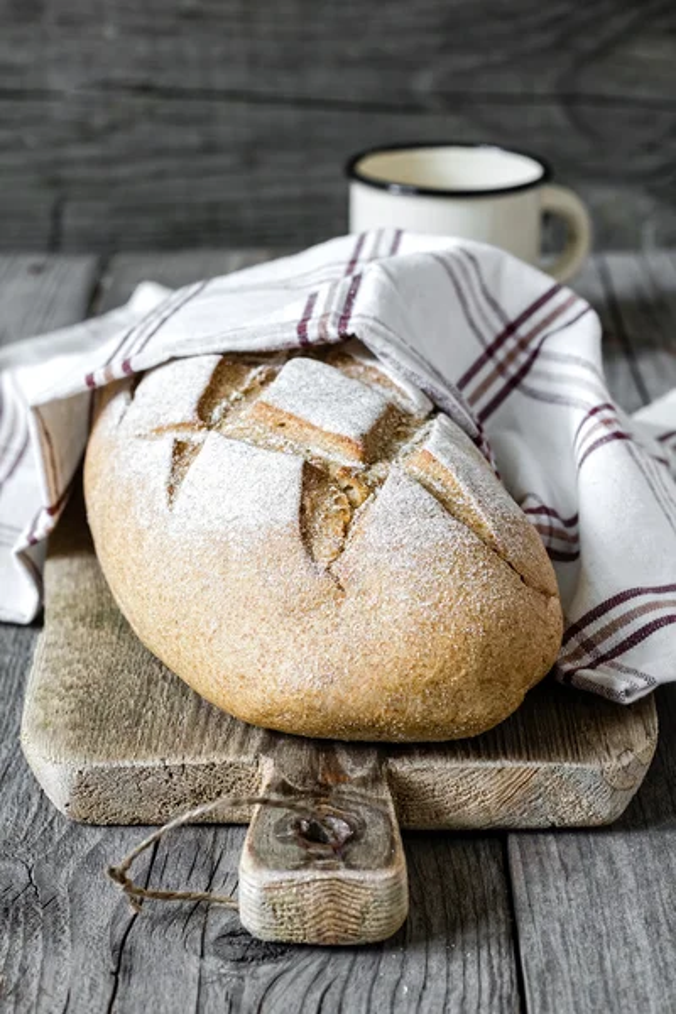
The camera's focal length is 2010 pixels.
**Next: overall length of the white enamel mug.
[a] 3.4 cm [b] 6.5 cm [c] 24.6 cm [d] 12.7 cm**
d

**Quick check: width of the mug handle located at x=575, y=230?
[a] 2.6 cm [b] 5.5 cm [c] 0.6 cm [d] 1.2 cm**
a

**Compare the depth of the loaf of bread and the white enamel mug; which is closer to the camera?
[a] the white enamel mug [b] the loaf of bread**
b

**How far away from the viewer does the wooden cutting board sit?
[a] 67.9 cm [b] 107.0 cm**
a

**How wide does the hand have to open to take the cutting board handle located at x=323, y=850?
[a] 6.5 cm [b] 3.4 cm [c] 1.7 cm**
a

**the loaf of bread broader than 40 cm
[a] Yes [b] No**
b

